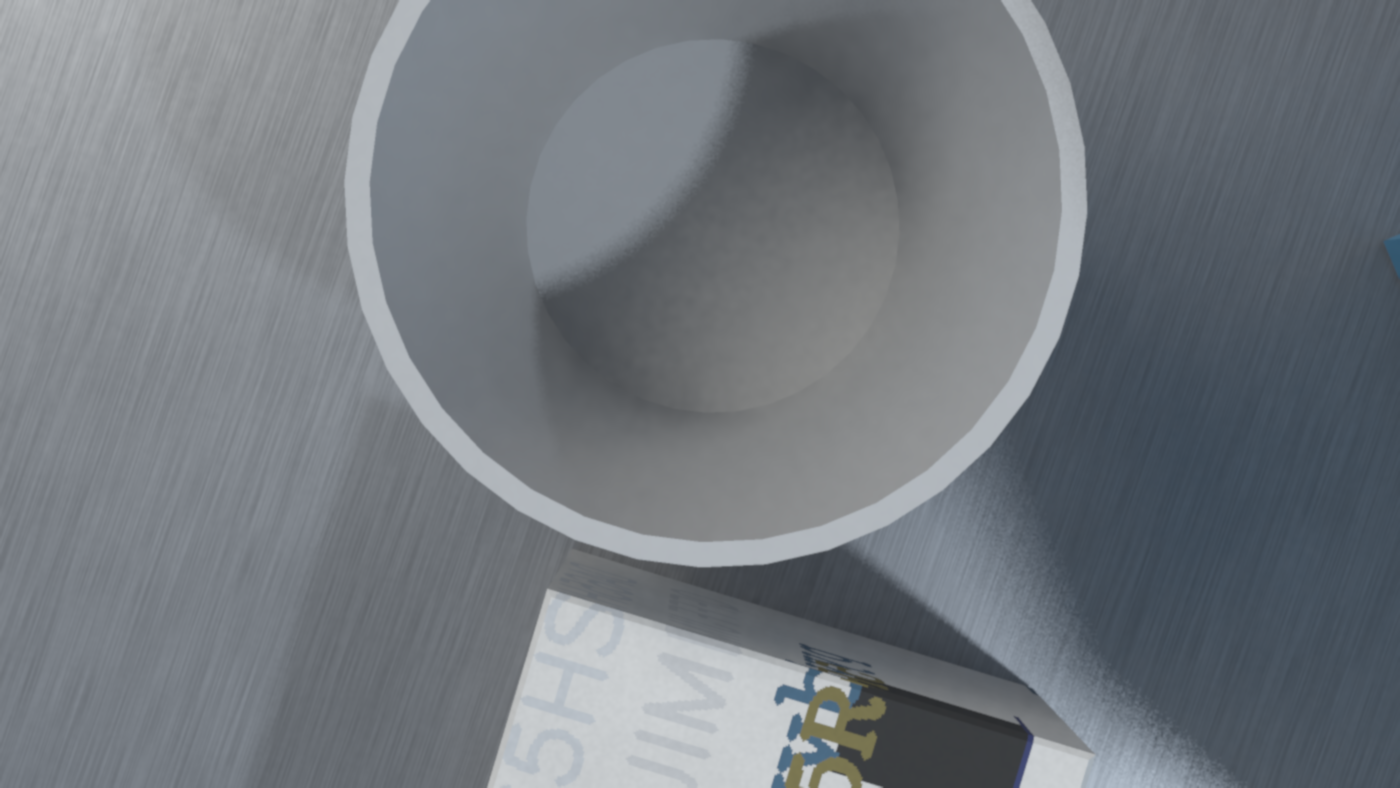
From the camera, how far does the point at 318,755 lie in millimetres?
395

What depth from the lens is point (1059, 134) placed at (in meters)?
0.309

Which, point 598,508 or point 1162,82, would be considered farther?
point 1162,82

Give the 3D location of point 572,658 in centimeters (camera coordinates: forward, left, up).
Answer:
(32.9, 1.6, -3.4)

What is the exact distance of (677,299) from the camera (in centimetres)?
38.9

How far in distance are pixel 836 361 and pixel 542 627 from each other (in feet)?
0.264

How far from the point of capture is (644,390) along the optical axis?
390 millimetres

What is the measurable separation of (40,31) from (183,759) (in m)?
0.113

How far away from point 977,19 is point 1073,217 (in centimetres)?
2.9

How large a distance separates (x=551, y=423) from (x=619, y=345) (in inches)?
1.88

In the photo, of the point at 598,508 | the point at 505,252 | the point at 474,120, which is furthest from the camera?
the point at 505,252

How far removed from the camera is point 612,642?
0.329 m

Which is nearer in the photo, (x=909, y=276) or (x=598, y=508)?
(x=598, y=508)

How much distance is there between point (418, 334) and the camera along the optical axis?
317 mm

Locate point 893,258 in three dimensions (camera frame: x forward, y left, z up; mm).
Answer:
(389, -29, 20)

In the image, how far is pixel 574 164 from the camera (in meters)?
0.389

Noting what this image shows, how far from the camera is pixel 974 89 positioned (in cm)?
33.5

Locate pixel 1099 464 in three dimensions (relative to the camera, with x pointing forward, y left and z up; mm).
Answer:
(394, -61, -11)

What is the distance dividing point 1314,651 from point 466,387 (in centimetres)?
14.7

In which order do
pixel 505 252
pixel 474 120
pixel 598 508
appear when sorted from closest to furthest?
1. pixel 598 508
2. pixel 474 120
3. pixel 505 252

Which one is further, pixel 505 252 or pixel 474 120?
pixel 505 252

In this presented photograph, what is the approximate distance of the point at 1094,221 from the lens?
393mm

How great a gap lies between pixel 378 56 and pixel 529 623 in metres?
0.115
